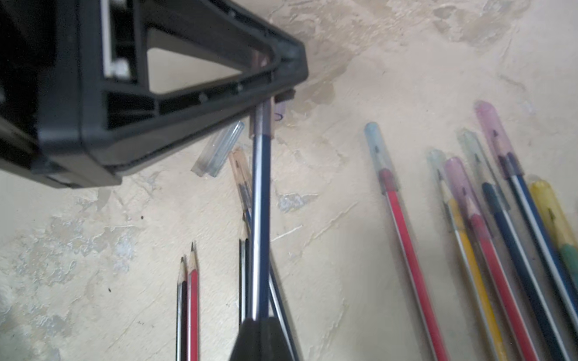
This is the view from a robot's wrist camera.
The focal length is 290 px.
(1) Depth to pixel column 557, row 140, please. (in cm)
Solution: 19.4 cm
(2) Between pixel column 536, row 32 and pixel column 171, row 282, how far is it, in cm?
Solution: 30.4 cm
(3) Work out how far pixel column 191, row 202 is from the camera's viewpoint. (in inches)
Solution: 8.9 in
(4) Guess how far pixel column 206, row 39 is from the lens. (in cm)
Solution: 12.7 cm
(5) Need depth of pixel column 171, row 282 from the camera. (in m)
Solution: 0.209 m
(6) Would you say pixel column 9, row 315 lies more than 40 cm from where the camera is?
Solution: no
